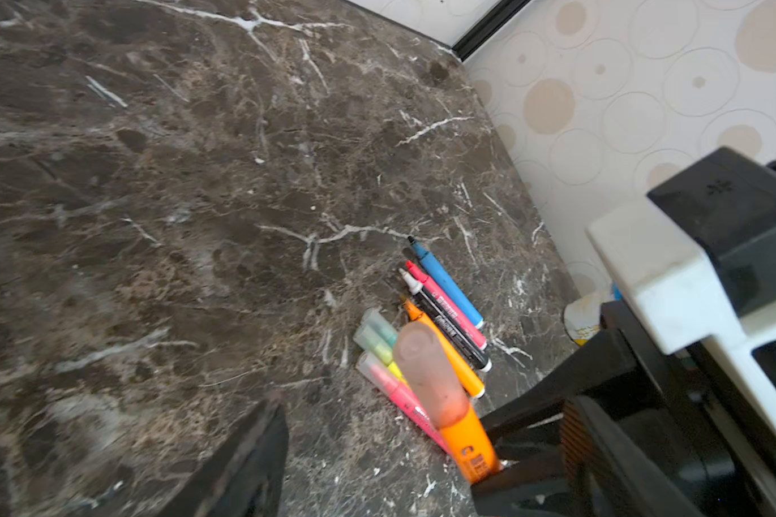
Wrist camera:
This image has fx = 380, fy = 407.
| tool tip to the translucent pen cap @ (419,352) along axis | 2.8cm |
